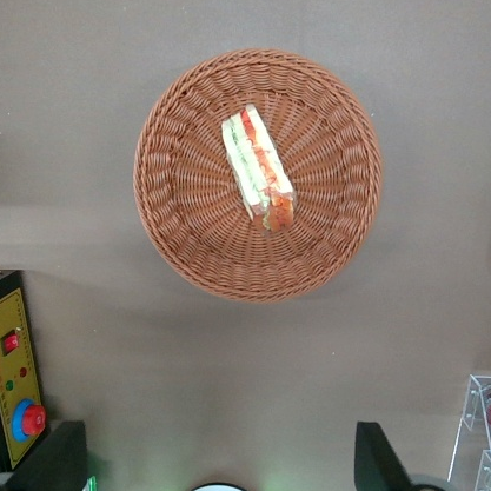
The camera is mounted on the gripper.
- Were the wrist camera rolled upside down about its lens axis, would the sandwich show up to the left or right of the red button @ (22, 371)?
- Left.
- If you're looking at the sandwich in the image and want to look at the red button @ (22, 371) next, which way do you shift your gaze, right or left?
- Left.
